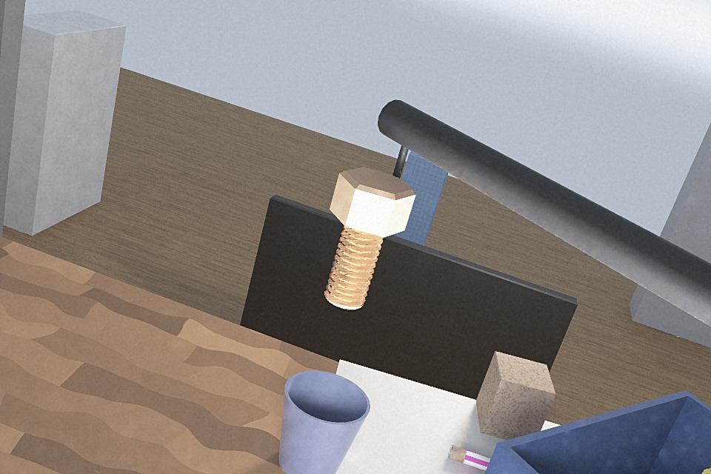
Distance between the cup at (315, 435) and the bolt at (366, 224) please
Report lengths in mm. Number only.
528
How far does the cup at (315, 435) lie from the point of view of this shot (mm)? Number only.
703
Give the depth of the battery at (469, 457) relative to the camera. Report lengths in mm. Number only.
819
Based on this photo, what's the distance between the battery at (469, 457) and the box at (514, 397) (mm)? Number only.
90
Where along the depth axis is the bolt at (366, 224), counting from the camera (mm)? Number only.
208
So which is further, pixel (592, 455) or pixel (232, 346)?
pixel (232, 346)
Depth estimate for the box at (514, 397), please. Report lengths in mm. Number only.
865
